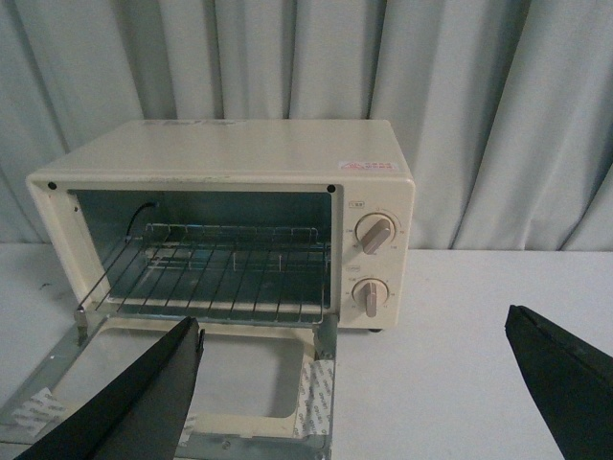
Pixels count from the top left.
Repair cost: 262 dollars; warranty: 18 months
Tell me: the lowered door at x=244, y=379 or the spot at x=182, y=175, which is nearer the camera? Reply in plain English. Measured from the camera, the closer of the lowered door at x=244, y=379 and the spot at x=182, y=175 is the spot at x=182, y=175.
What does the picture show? A cream toaster oven with its door open and an empty wire rack inside sits on a white surface in front of pale curtains, with dark gripper fingers in the foreground.
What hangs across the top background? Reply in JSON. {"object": "curtain"}
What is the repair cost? 262 dollars
Distance of the spot at x=85, y=112 from the lens? Use centimetres. Reply in plain English. Relative to the camera, the spot at x=85, y=112 sits at a depth of 49.5 cm.
What's the depth to the spot at x=370, y=368? Use centimetres. Reply in plain English. The scene depth at the spot at x=370, y=368 is 40.8 cm.
